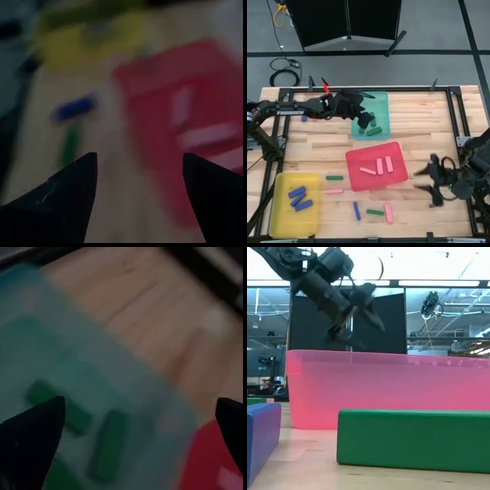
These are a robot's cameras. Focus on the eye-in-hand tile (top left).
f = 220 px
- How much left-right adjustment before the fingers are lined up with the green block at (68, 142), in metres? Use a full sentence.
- The TCP must translate sideways to align with the green block at (68, 142), by 0.094 m to the left.
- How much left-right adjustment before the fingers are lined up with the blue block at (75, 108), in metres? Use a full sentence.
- The TCP must translate sideways to align with the blue block at (75, 108), by 0.090 m to the left.
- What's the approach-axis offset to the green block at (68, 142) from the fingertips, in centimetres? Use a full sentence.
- Along the gripper's pointing direction, the green block at (68, 142) lies ahead of the fingertips by 21.8 cm.
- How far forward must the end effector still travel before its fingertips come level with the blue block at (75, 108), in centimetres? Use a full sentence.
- The gripper's remaining advance to be level with the blue block at (75, 108) is 26.9 cm.
